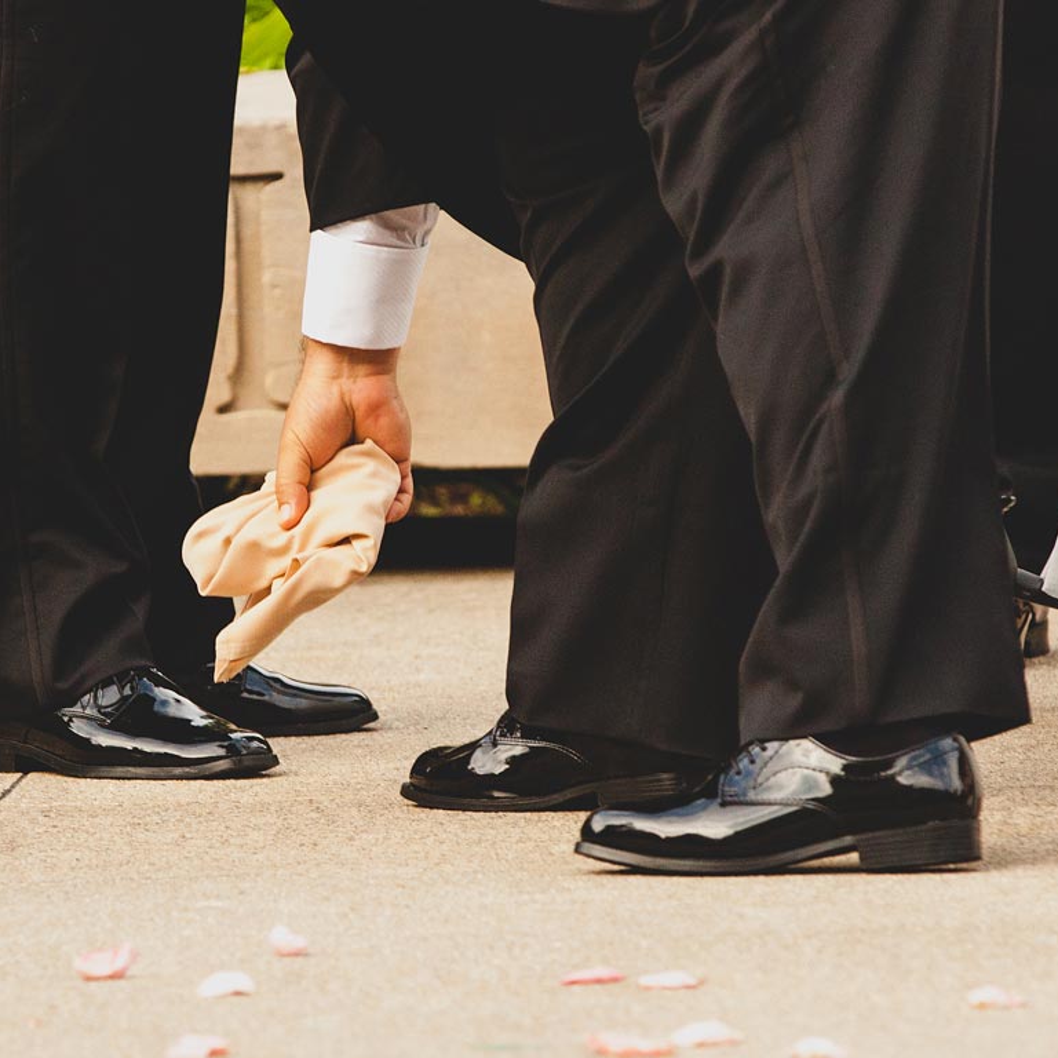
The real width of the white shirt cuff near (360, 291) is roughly 0.09 metres.
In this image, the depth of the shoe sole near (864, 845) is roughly 2.28 metres.
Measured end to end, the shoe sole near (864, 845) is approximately 0.28 metres.
